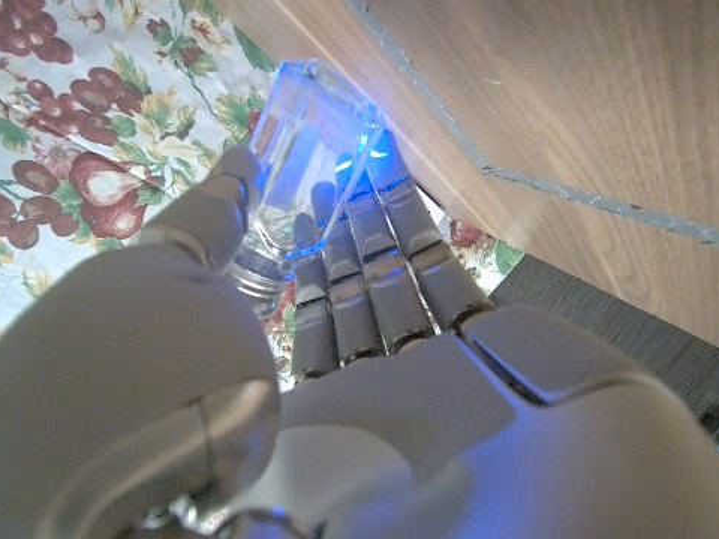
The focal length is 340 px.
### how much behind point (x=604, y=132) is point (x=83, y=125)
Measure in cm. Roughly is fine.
19 cm

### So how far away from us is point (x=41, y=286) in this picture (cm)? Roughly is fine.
37 cm

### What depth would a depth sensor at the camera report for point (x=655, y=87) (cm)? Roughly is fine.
12 cm

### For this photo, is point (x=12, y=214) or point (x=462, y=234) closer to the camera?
Point (x=12, y=214)

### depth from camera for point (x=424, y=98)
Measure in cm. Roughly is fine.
24 cm

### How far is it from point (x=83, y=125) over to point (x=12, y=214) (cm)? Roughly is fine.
11 cm

